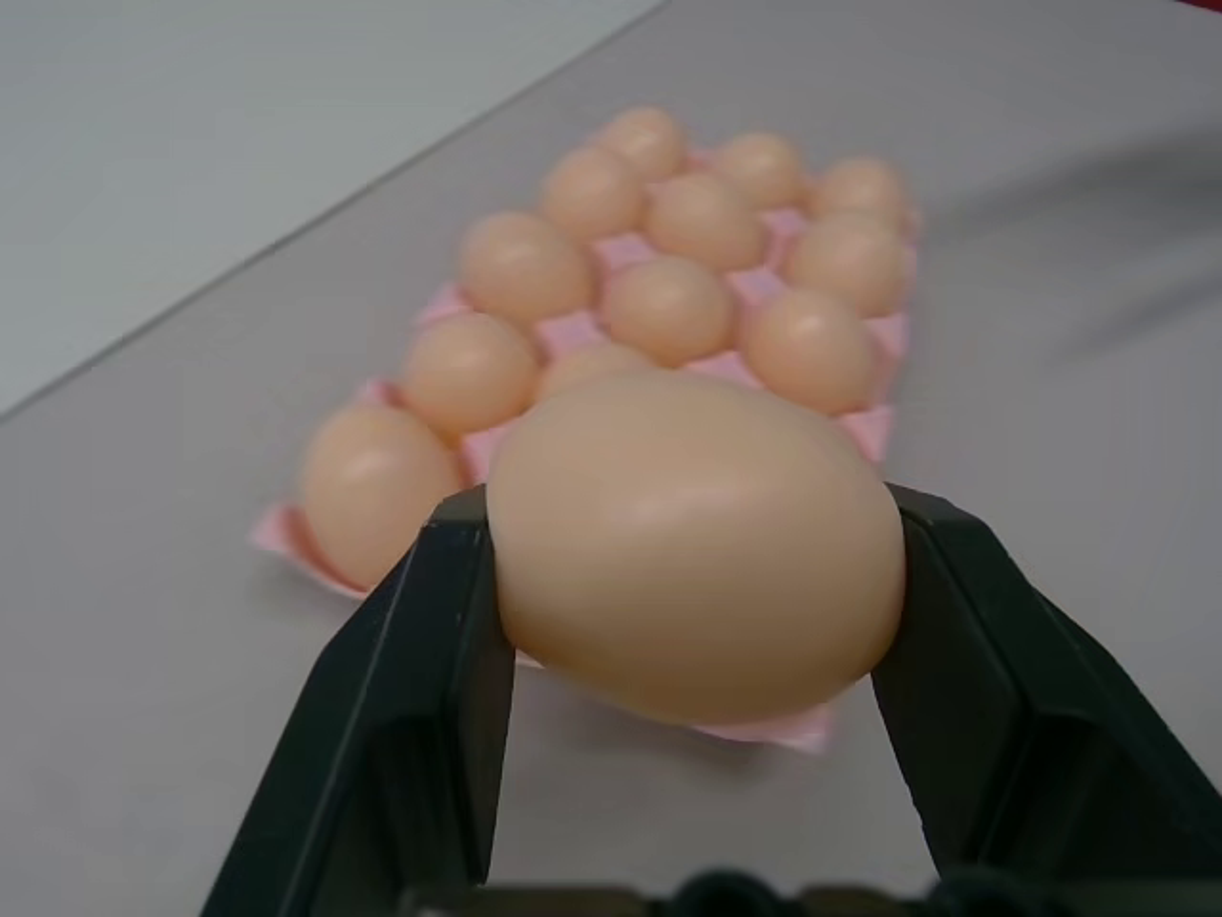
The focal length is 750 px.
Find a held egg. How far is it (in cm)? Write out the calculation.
Position in the image: (695, 543)
Edges: (495, 545), (904, 545)
Apparent size = 904 - 495 = 409 px
Real size: about 4.3 cm
Depth = focal length * real size / apparent size = 750 * 4.3 / 409 = 7.9 cm
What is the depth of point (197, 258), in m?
0.274
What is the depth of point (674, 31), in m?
0.444
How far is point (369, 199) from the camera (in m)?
0.306
